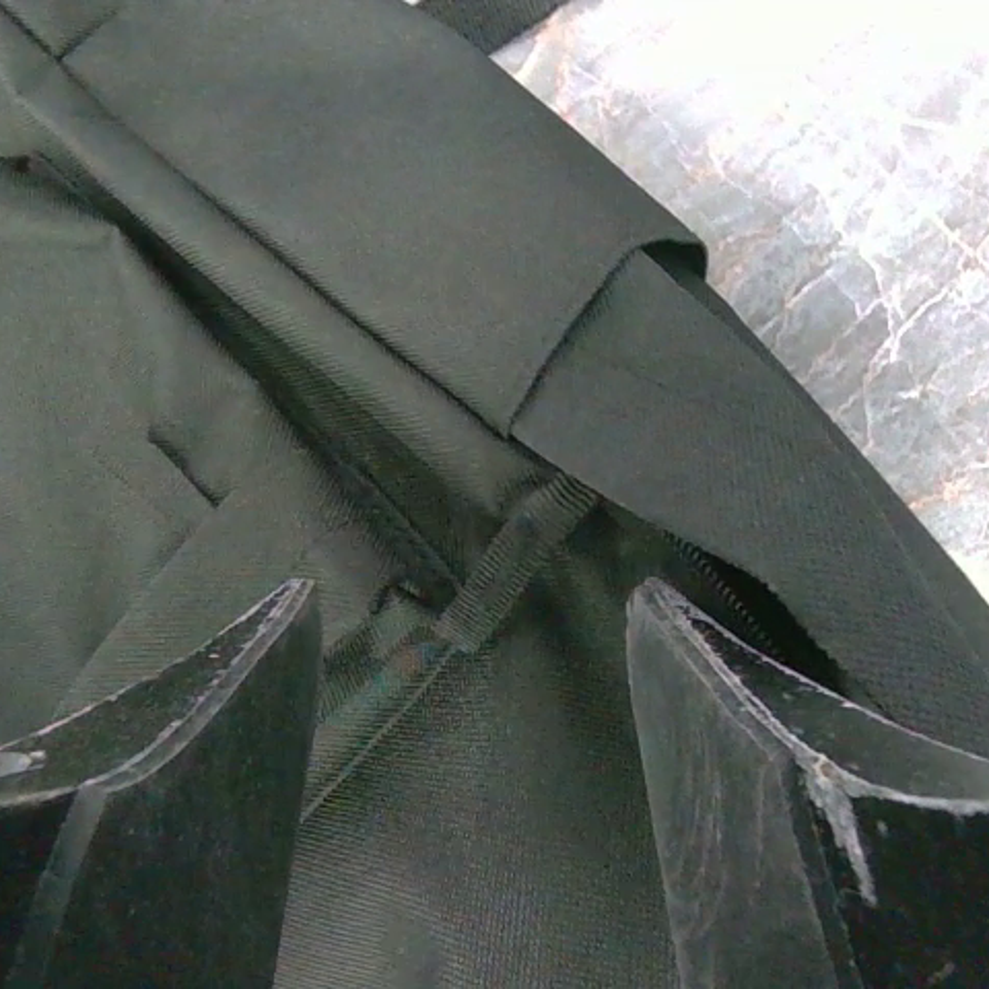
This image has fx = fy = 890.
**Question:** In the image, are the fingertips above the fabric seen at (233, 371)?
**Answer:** No.

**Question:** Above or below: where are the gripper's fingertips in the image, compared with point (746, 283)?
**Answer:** Below.

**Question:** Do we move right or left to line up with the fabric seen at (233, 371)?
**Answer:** Left.

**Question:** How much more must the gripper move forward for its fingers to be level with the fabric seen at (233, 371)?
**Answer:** Around 6.8cm.

